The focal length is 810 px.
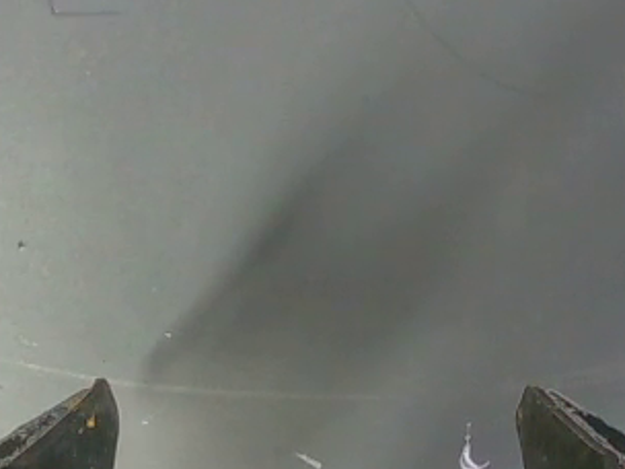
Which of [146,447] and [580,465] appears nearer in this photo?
[580,465]

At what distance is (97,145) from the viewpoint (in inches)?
6.30

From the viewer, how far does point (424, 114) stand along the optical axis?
6.21 inches

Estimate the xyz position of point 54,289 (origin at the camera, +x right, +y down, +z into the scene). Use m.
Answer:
(-0.054, 0.011, 0.168)

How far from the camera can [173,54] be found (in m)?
0.155

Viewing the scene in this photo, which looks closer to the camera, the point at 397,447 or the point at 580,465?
the point at 580,465

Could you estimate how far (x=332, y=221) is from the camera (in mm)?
163

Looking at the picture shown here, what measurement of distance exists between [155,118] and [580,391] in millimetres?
106

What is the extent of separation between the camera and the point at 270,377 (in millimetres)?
170

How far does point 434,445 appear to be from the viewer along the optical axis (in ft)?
0.562

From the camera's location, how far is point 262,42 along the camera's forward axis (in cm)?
15.5

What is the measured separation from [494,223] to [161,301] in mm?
70

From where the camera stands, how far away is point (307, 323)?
168 mm

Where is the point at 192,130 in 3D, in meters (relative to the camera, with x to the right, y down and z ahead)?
(-0.023, -0.020, 0.159)

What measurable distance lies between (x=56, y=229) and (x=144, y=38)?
4.2 cm

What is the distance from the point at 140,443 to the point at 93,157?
62mm

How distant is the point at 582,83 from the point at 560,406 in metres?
0.064

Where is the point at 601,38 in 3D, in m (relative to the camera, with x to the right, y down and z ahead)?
(0.055, -0.037, 0.154)

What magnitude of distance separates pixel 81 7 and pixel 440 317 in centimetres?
9.3

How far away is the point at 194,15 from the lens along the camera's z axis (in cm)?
15.4
